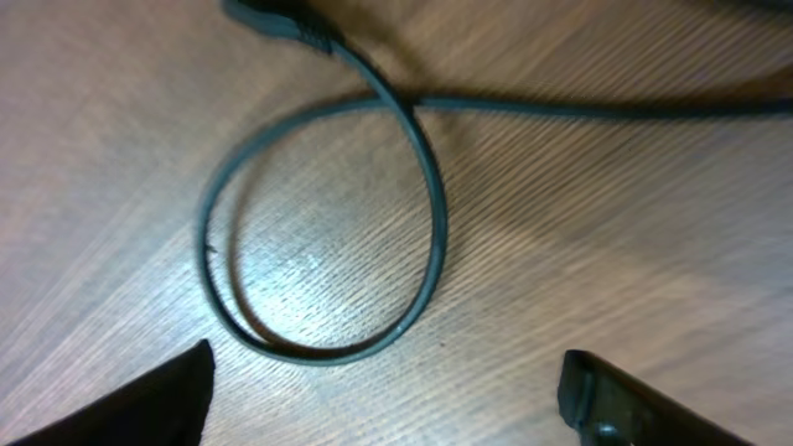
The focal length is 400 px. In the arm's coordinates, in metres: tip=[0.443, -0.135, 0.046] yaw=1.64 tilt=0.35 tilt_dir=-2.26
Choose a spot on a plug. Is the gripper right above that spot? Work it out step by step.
Plug: pixel (285, 19)
Spot straight below the gripper: (430, 292)
Error right in the picture ≈ -0.050 m
Error up in the picture ≈ 0.094 m
Picture right, in the arm's axes = (cos(yaw), sin(yaw)) = (cos(1.64), sin(1.64)) = (-0.069, 0.998)
Picture up, in the arm's axes = (-sin(yaw), cos(yaw)) = (-0.998, -0.069)
Move = error right · picture right + error up · picture up = -0.050 · (-0.069, 0.998) + 0.094 · (-0.998, -0.069) = (-0.090, -0.056) m
New position = tip + move = (0.443, -0.135) + (-0.090, -0.056) = (0.353, -0.191) m
Length of the move = √((-0.090)² + (-0.056)²) = 0.106 m
Lined up (within 0.02 m)? 0.106 ≥ 0.02, so no
